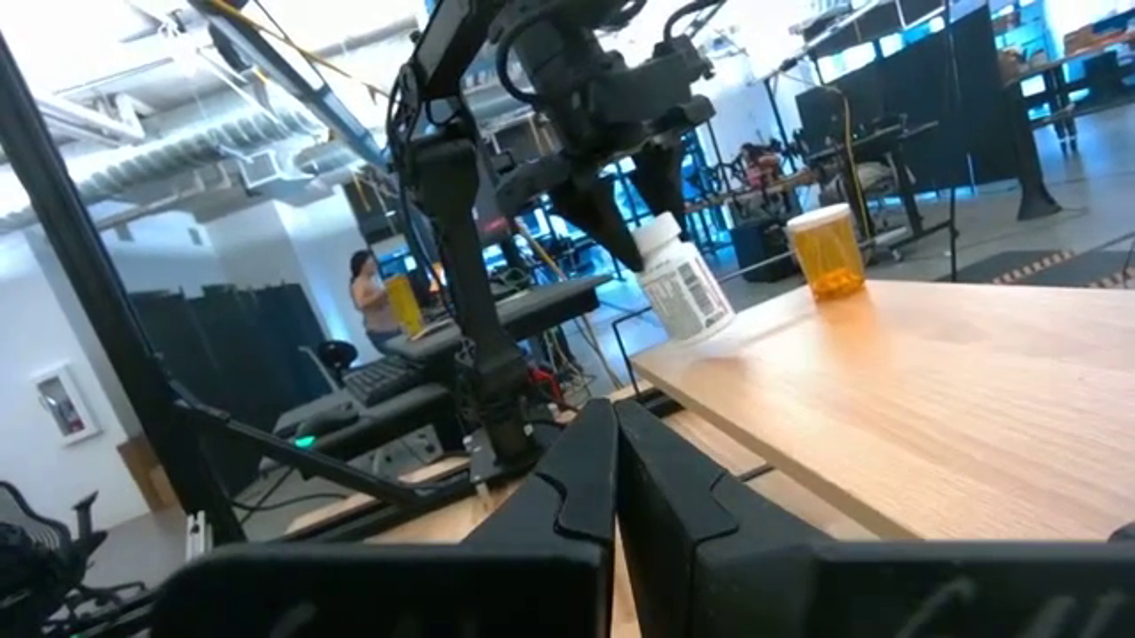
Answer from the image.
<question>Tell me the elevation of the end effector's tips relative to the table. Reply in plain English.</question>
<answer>To bring its tips level with the table, the hand must descend 8.6 centimeters.</answer>
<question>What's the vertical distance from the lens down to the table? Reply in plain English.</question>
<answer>The lens's height over the table is 12.3 centimeters.</answer>
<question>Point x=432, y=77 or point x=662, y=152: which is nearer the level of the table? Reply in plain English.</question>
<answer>Of point x=432, y=77 and point x=662, y=152, point x=662, y=152 is lower.</answer>
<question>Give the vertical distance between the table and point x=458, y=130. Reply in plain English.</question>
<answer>Point x=458, y=130 is 25.6 centimeters above the table.</answer>
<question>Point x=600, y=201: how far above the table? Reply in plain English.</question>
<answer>Measured up from the table, point x=600, y=201 is at 13.1 centimeters.</answer>
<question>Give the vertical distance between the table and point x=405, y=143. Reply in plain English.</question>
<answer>Point x=405, y=143 is 25.7 centimeters above the table.</answer>
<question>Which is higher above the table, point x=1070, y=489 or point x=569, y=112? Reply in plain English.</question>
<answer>The one that's higher is point x=569, y=112.</answer>
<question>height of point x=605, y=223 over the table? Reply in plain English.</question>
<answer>Point x=605, y=223 is 11.6 centimeters above the table.</answer>
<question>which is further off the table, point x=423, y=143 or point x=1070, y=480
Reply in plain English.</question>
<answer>Of point x=423, y=143 and point x=1070, y=480, point x=423, y=143 is higher.</answer>
